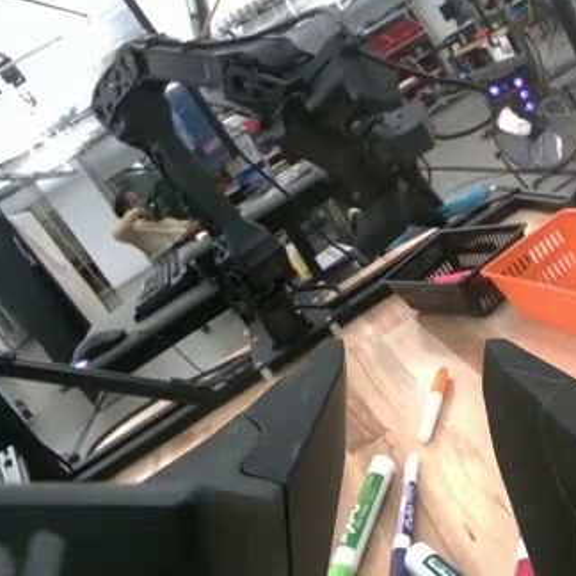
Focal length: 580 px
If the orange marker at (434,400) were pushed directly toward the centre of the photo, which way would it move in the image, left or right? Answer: Left
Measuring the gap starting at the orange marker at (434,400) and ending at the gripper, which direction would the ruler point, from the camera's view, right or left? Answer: Left
